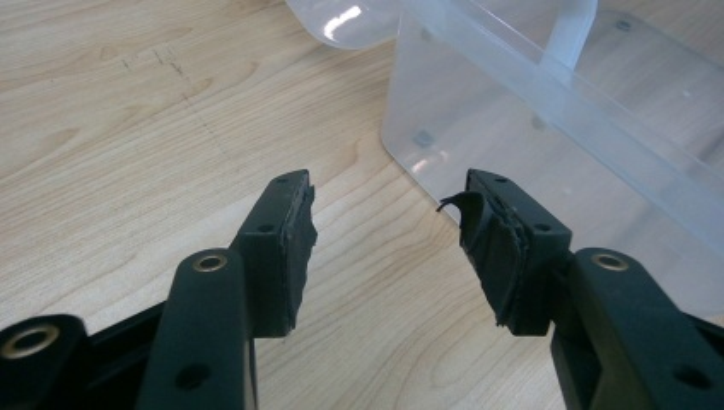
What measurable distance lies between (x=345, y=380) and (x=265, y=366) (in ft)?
0.11

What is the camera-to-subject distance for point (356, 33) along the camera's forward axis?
278 millimetres

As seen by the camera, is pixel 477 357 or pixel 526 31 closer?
pixel 477 357

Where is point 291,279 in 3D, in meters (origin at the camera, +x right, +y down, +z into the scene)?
(-0.016, 0.016, 0.082)

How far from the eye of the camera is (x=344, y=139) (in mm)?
228

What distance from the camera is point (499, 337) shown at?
0.17 meters

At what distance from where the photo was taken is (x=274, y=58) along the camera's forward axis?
0.856 feet

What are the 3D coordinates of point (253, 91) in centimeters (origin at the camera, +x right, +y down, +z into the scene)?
(-7.1, -7.4, 24.2)

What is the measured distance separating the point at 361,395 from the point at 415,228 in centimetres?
8.6

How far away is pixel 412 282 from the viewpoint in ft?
0.60

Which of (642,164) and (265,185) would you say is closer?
(642,164)

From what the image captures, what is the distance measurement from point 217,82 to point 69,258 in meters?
0.13

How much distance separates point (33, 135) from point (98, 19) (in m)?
0.11

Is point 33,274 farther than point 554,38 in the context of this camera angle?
Yes

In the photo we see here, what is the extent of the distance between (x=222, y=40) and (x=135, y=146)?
4.17 inches

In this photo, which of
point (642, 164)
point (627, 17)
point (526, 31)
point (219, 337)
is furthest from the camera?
point (627, 17)

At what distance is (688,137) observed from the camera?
0.26 metres

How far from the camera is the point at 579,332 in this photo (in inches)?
2.78

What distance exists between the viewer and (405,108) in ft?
0.63

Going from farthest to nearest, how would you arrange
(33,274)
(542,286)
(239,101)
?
(239,101) > (33,274) > (542,286)

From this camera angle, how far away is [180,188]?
198 mm

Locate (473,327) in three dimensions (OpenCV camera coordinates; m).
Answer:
(0.053, 0.058, 0.175)

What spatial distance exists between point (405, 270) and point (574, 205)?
8.1 centimetres
